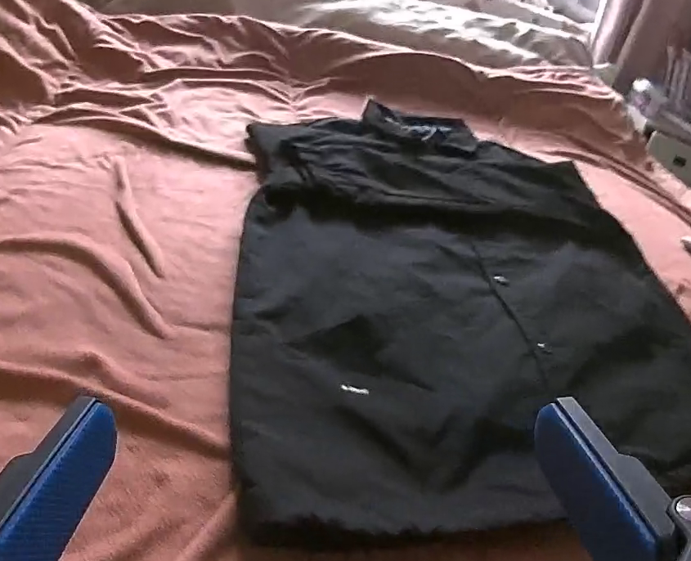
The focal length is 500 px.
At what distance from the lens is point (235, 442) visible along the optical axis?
27.5cm

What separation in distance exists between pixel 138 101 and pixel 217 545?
64.7 cm

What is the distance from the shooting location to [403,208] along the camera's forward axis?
54.1 cm

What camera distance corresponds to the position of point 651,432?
33.6cm

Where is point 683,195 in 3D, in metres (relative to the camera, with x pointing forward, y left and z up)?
(0.895, -0.726, 0.168)

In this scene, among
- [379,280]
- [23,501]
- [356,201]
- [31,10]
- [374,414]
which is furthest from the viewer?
[31,10]

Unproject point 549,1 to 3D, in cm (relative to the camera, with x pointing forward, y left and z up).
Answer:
(181.5, -90.4, 118.8)

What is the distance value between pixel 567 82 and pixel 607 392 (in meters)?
0.899

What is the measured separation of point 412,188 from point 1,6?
75.7 centimetres

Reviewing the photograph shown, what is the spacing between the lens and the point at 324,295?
1.297 ft

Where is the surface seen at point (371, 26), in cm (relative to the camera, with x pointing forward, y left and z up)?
(107.9, -6.7, 59.3)

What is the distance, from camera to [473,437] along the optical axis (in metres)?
0.306

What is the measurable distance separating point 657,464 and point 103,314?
0.432 m

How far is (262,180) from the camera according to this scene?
0.570m

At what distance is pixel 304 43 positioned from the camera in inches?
35.11

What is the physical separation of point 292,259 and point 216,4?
2.755 feet

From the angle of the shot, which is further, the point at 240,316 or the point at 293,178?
the point at 293,178

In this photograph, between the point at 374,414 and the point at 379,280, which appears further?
the point at 379,280

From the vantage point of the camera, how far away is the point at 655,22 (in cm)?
150.2

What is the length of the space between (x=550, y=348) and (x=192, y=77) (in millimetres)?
705

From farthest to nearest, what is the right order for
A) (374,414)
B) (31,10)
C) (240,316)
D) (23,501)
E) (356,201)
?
(31,10)
(356,201)
(240,316)
(374,414)
(23,501)

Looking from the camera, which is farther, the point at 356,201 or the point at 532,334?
the point at 356,201

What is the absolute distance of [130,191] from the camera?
0.484 metres
